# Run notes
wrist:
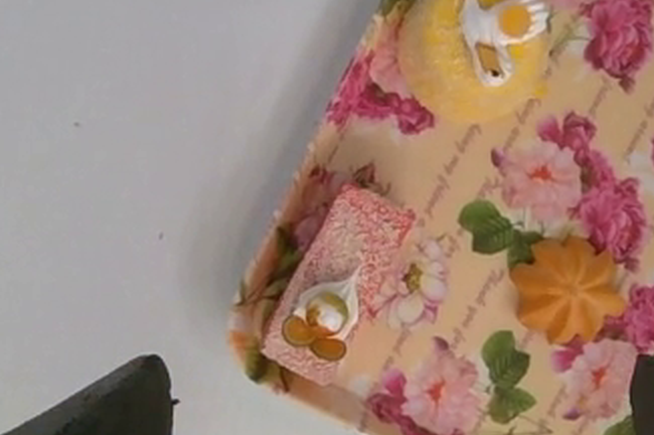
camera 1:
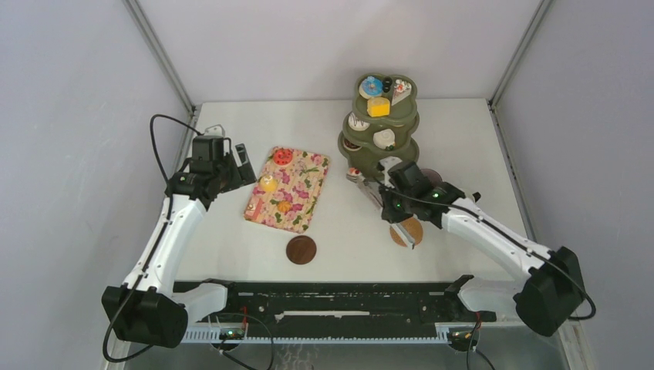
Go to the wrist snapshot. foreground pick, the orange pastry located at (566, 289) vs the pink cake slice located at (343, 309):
the pink cake slice
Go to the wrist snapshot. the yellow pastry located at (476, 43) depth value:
29 cm
